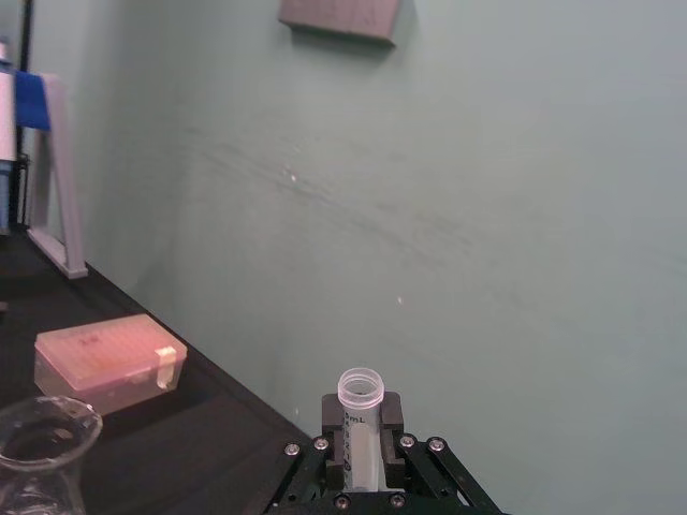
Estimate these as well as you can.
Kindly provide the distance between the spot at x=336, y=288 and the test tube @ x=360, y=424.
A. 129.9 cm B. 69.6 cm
B
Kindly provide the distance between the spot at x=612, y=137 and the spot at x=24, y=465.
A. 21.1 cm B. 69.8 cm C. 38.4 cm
B
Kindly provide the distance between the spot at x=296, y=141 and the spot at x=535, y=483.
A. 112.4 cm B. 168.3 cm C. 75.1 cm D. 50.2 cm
C
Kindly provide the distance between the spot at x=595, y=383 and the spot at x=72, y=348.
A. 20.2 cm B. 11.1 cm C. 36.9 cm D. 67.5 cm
D
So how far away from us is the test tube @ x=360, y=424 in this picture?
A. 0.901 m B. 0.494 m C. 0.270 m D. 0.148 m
D
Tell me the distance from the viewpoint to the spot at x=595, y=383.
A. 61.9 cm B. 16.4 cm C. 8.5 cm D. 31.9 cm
A
